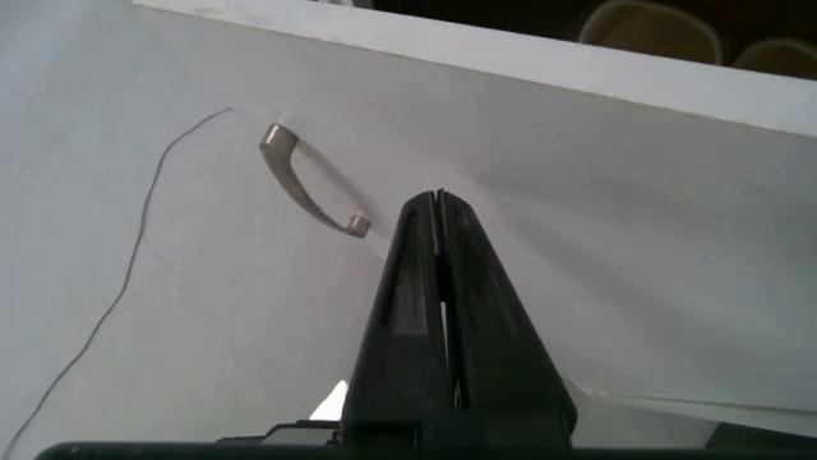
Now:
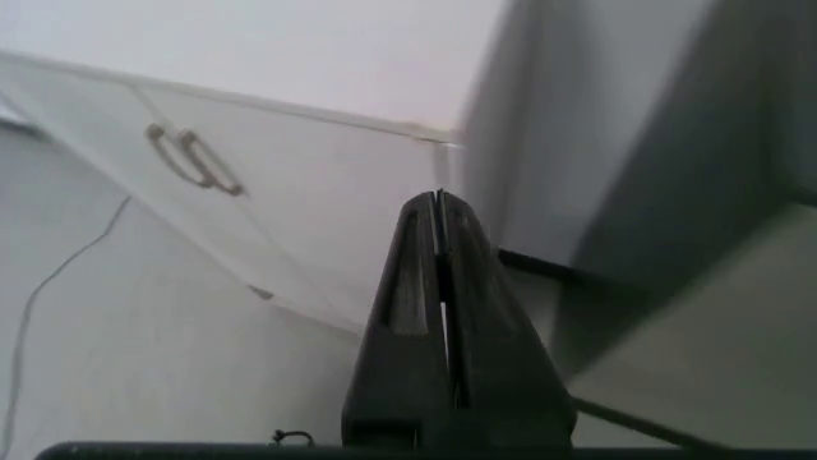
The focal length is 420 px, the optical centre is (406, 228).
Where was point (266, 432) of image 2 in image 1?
hidden
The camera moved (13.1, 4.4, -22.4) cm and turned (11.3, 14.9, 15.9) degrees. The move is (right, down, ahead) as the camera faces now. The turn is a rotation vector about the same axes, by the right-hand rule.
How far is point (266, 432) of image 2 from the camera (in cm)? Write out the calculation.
Same point in image 1: hidden, so can't triangulate
Estimated depth ≈ 88.0 cm
